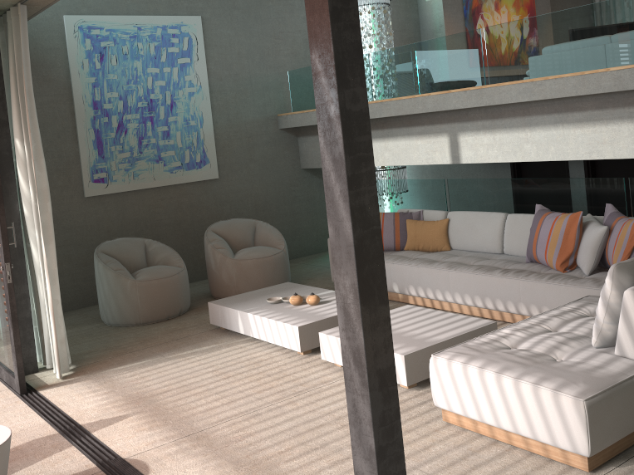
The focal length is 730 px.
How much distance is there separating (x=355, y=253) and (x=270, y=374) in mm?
3300

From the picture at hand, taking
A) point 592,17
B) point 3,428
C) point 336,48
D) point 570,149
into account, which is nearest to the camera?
point 336,48

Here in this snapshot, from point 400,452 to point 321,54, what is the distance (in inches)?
51.7

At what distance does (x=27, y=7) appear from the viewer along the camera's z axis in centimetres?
571

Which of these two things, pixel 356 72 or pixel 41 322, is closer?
pixel 356 72

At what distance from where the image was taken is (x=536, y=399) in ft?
12.1

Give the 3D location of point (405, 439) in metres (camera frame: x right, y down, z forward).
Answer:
(0.48, 1.09, 4.16)

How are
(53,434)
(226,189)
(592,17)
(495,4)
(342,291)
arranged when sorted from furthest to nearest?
(495,4) → (226,189) → (592,17) → (53,434) → (342,291)

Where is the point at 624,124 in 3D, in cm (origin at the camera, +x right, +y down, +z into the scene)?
(259, -96, 617)

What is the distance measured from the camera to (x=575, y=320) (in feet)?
15.1

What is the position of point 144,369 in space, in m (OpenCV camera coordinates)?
(-1.35, 1.02, 5.87)

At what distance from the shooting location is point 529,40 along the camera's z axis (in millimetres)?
6631

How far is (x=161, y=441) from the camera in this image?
4470mm

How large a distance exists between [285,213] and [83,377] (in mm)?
4519

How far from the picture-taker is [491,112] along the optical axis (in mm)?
7250

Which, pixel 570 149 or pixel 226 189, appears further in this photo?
pixel 226 189

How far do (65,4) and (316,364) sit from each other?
5102 mm

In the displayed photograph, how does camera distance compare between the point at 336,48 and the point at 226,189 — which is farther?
the point at 226,189

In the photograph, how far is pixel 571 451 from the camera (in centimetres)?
359

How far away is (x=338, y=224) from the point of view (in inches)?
93.0

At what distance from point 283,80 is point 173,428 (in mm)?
6081

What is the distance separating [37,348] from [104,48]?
3.64m

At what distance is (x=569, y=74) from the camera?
614 cm
